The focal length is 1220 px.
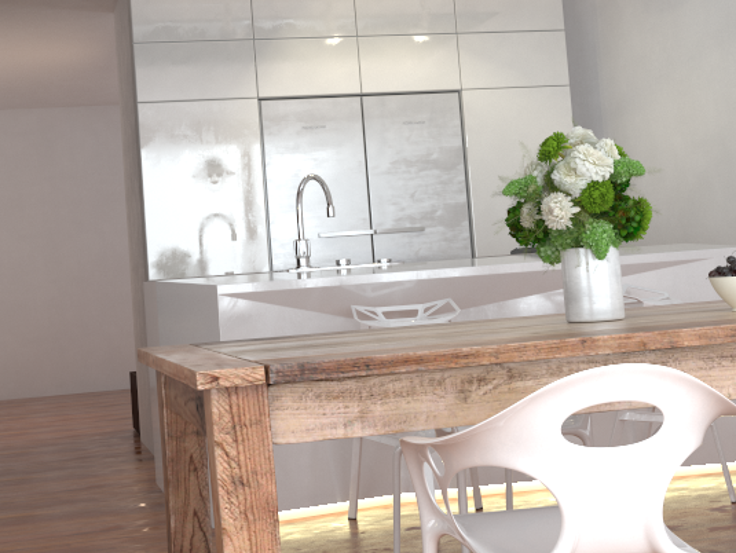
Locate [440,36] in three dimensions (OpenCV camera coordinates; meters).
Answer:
(0.40, -1.30, 6.60)

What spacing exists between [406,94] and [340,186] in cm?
65

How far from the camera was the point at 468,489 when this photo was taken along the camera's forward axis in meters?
4.73

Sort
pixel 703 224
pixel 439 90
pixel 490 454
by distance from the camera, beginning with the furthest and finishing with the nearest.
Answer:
pixel 439 90, pixel 703 224, pixel 490 454

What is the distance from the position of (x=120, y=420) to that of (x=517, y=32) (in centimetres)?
369

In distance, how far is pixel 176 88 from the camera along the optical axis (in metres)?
6.19

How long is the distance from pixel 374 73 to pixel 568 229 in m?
3.82

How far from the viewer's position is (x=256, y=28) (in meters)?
6.31

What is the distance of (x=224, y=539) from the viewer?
2.15 metres

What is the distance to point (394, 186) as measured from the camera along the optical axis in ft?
21.4

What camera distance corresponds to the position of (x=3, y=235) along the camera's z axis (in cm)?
1034

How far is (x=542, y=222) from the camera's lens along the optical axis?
2.76 m

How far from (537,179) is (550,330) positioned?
38cm

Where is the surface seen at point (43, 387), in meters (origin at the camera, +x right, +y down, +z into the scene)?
(-2.80, 0.96, 10.42)

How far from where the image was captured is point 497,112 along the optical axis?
21.9 ft

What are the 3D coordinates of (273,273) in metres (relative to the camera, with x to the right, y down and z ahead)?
(-0.38, -0.01, 4.84)

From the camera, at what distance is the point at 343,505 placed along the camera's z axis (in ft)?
15.1

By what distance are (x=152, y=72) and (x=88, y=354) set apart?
4894 mm

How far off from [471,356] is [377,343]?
0.35m

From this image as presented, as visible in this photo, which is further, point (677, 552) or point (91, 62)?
point (91, 62)

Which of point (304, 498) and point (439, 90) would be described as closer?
point (304, 498)

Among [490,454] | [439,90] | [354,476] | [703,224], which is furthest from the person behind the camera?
[439,90]

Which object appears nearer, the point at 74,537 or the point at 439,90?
the point at 74,537
